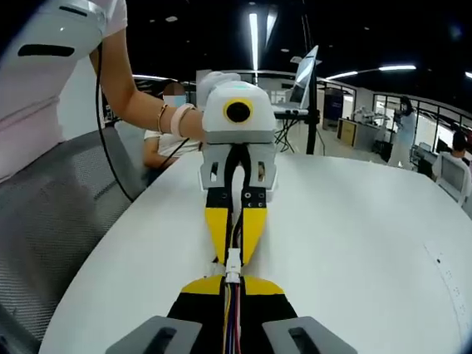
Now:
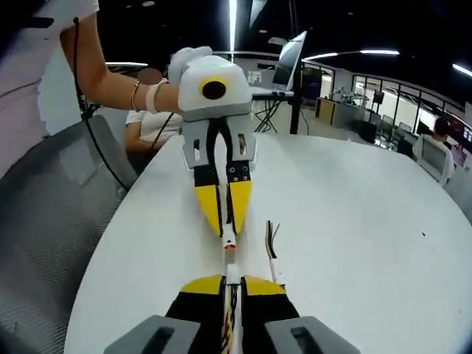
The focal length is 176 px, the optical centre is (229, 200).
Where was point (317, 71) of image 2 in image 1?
[338, 90]
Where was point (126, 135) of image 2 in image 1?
[144, 149]
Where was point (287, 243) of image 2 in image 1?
[282, 266]
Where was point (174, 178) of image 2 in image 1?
[180, 192]
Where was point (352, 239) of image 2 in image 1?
[358, 266]
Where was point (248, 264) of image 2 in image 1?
hidden
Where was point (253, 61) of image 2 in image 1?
[276, 81]
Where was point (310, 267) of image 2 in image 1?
[303, 295]
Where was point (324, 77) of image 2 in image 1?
[346, 97]
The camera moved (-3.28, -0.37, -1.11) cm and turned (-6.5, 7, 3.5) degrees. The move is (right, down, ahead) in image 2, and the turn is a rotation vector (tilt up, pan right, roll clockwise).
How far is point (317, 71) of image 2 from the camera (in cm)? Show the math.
Match in image 1: (338, 90)
Lens distortion: too large to triangulate
Depth by eye ≈ 409.0 cm
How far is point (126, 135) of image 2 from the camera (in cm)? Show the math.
Match in image 1: (144, 149)
Lens distortion: too large to triangulate
Depth by eye ≈ 77.7 cm
